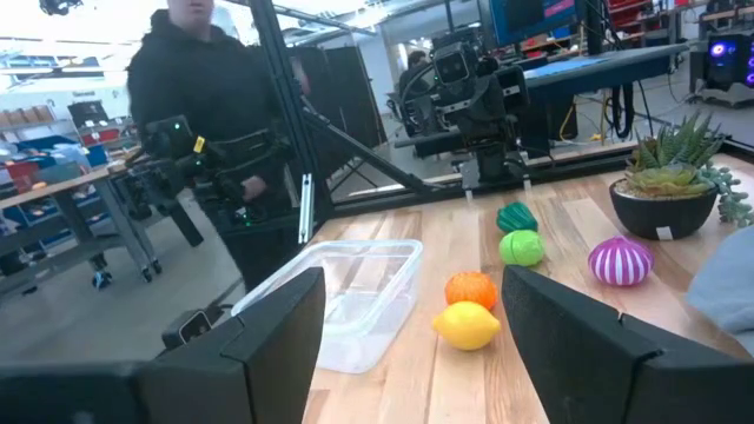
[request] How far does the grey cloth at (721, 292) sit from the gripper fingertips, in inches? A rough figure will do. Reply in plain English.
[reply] Measured at the fingertips, my distance to the grey cloth at (721, 292) is 13in.
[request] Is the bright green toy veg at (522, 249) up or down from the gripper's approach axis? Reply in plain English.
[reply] For pointing at the bright green toy veg at (522, 249), the required vertical shift in the gripper frame is down.
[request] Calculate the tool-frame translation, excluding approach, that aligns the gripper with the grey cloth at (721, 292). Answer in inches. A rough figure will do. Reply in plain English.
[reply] To line the gripper up with the grey cloth at (721, 292) in its own frame, it should move 10in to the right and 4in down.
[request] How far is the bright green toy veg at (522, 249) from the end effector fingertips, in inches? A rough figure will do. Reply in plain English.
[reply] The distance separating the bright green toy veg at (522, 249) from the fingertips is 15in.
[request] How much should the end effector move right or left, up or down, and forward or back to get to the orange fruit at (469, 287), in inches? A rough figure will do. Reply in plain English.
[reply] The gripper-frame move from the fingertips to the orange fruit at (469, 287) is 3in to the right, 6in down and 10in forward.
